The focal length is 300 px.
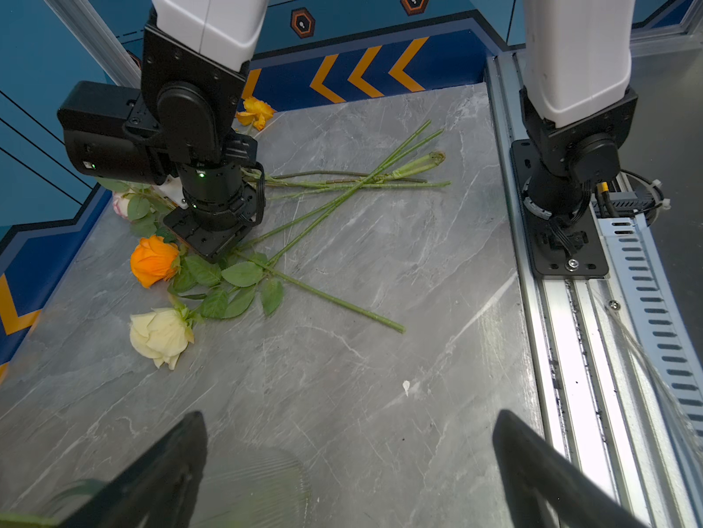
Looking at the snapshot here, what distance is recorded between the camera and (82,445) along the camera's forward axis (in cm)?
35.7

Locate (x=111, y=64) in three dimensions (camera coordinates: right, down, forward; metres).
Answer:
(-0.493, -0.384, 0.597)

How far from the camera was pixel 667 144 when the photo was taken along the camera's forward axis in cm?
37.1

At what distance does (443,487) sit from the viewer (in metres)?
0.27

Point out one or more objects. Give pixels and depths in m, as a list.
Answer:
- loose flowers (350, 183): 0.451 m

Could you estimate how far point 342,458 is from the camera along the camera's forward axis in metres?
0.29

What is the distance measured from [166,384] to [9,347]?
33.1 cm

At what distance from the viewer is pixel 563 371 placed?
0.946ft

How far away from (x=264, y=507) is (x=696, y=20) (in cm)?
83.9

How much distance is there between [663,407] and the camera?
26.1cm

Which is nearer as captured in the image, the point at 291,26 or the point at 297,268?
the point at 297,268

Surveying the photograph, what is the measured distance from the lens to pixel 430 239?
15.10 inches

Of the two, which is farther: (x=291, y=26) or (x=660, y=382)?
(x=291, y=26)

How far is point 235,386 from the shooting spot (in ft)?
1.15

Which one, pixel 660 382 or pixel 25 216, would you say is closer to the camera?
pixel 660 382

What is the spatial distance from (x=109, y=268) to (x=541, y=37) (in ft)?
2.06

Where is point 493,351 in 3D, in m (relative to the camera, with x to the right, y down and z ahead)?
(0.147, 0.084, 0.308)

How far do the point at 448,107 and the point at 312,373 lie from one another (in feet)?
1.45
